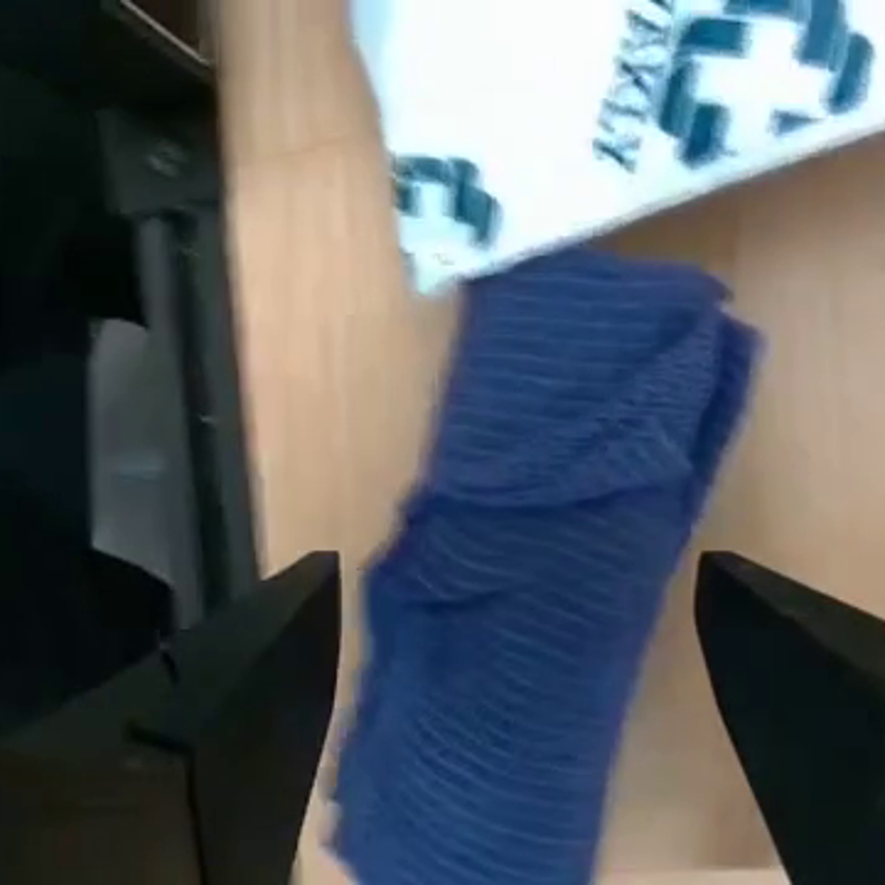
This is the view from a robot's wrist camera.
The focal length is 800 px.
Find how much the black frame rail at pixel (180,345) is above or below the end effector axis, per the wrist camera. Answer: The black frame rail at pixel (180,345) is 0.8 inches up.
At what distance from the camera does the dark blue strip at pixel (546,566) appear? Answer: It's 4.2 inches away.
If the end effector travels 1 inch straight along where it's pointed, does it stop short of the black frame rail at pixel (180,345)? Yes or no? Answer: yes
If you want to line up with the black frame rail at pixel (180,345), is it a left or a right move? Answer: Left for the black frame rail at pixel (180,345).
